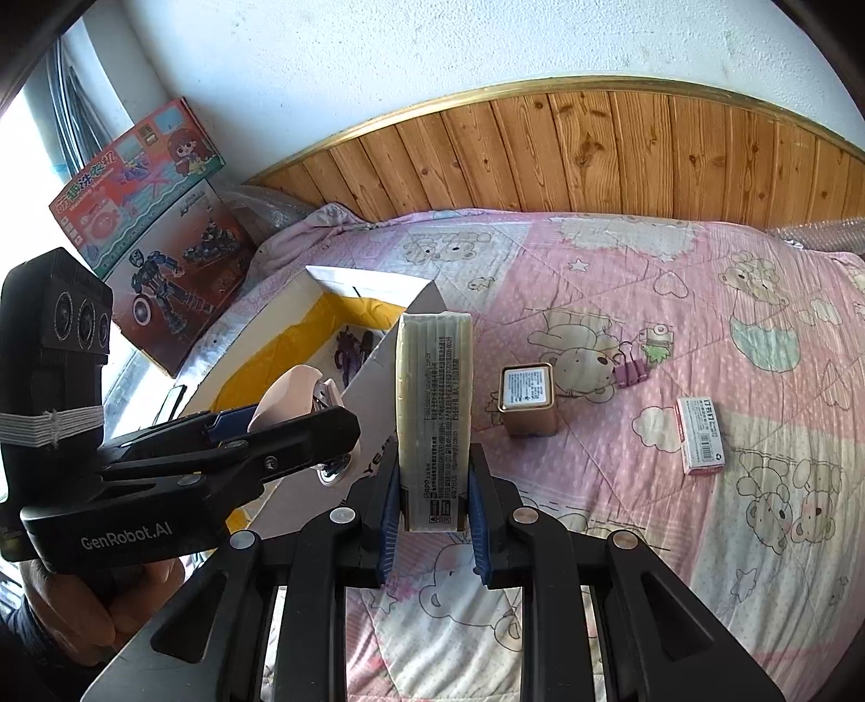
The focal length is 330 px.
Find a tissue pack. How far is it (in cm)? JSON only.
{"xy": [435, 410], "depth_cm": 10.4}
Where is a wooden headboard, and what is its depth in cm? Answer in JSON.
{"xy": [594, 157], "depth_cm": 39.1}
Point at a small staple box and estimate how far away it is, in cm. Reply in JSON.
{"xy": [700, 434], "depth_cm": 20.7}
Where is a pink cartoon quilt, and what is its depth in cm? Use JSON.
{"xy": [675, 335], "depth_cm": 28.5}
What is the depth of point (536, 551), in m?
0.066
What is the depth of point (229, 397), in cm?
36.5
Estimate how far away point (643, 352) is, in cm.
29.2
